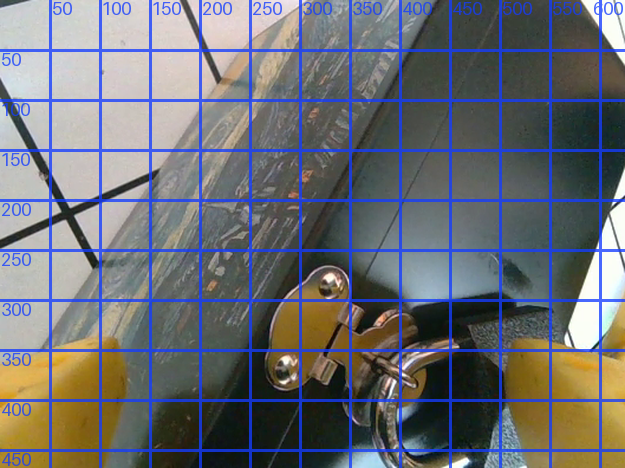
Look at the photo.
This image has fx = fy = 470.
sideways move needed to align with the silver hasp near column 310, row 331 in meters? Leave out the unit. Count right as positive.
-0.001
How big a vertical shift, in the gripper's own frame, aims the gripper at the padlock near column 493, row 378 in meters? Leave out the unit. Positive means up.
-0.006
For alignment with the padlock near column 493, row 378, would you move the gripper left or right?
right
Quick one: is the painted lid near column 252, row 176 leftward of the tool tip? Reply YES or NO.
YES
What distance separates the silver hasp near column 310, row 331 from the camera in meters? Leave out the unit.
0.083
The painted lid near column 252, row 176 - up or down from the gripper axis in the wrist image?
up
